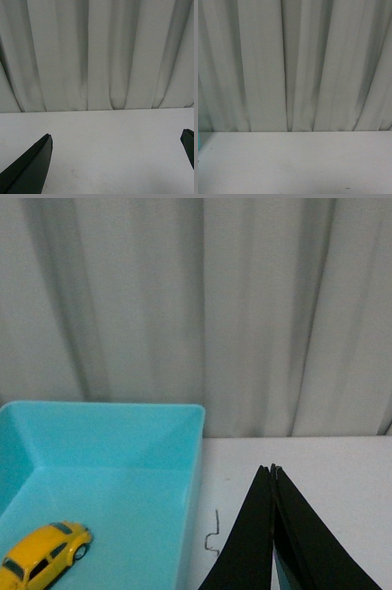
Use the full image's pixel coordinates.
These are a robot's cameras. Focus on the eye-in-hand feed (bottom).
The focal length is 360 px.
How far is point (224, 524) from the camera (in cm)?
40.4
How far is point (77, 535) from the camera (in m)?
0.36
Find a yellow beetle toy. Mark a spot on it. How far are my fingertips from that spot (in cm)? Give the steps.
Where the fingertips would meet: pixel (262, 468), depth ≈ 10.2 cm
Yellow beetle toy: pixel (33, 563), depth ≈ 31.6 cm
Forward = object depth - fingertip depth = 31.6 - 10.2 = 21.4 cm
Right of the fingertips ≈ -18.4 cm
Down from the fingertips ≈ 13.0 cm
Straight-line distance = sqrt(forward^2 + right^2 + down^2) = sqrt(21.4^2 + (-18.4)^2 + 13.0^2) = 31.1 cm
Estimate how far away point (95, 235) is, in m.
0.36
